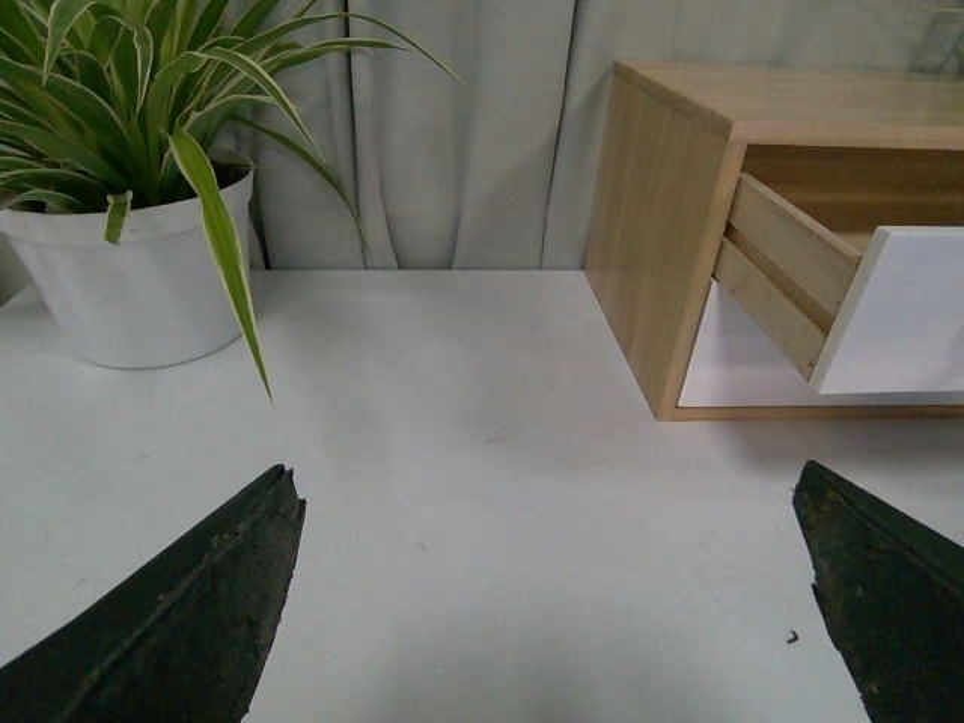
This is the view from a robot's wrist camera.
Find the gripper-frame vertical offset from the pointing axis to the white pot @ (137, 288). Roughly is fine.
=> down: 9 centimetres
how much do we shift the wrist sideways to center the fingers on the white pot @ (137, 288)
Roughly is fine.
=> left: 25 centimetres
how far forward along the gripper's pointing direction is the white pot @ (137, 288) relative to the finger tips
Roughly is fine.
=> 31 centimetres
